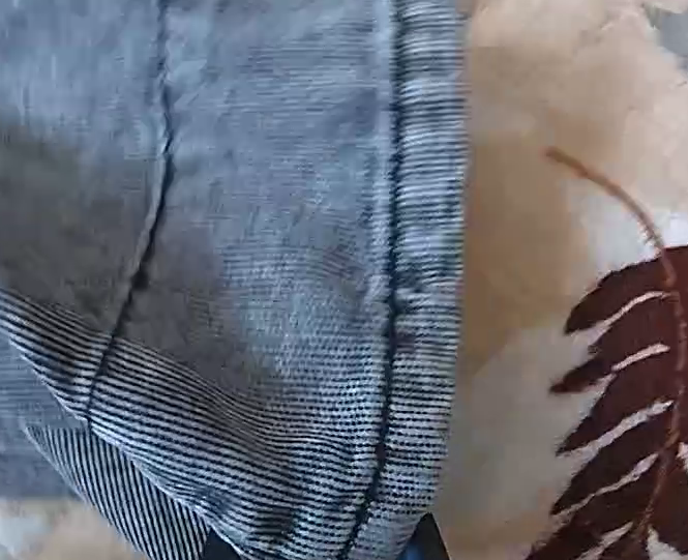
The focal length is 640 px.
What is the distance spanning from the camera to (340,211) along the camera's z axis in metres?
0.133

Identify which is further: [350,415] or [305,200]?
[305,200]

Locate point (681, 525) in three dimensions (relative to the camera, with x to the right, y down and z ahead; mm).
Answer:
(85, 58, 133)

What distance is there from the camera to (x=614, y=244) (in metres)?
0.155

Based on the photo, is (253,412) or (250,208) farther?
(250,208)

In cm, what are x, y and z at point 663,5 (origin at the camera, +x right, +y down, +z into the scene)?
(11.8, -10.5, 20.1)

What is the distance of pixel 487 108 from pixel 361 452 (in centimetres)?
10.5

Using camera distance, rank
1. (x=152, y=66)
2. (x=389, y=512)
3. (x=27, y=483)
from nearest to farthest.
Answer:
(x=389, y=512), (x=27, y=483), (x=152, y=66)

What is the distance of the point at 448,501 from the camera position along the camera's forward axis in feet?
0.438

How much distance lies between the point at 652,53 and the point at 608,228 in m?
0.078

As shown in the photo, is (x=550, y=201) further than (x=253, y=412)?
Yes

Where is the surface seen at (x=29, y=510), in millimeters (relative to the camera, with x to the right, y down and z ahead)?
(-75, 53, 130)

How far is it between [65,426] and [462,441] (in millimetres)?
85

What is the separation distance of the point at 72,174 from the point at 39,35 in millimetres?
54

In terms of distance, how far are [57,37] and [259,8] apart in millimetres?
57

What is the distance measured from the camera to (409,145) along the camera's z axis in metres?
0.137

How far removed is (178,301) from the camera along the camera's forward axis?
125mm

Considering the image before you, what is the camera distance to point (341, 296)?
124 mm

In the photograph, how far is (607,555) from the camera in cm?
13.1

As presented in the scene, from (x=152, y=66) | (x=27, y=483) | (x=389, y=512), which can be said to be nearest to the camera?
(x=389, y=512)

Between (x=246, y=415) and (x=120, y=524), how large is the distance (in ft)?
0.122

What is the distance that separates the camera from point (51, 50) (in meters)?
0.156

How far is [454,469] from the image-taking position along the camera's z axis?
13.5 cm
